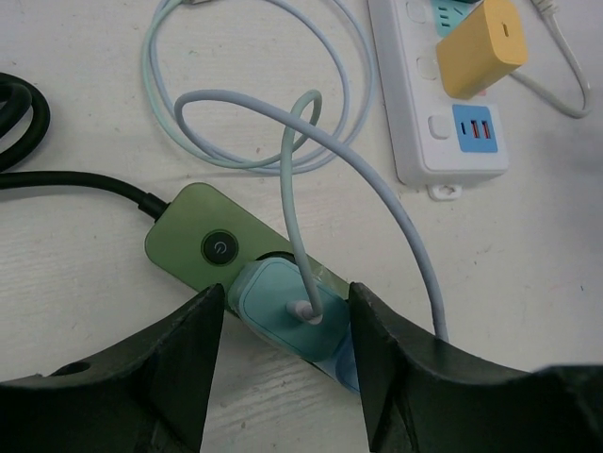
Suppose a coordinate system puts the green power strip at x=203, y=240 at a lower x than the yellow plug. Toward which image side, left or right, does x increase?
right

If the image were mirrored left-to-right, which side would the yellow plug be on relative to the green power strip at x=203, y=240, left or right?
left

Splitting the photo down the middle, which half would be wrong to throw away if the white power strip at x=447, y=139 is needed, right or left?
right

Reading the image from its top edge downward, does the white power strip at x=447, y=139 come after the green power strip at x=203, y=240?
no

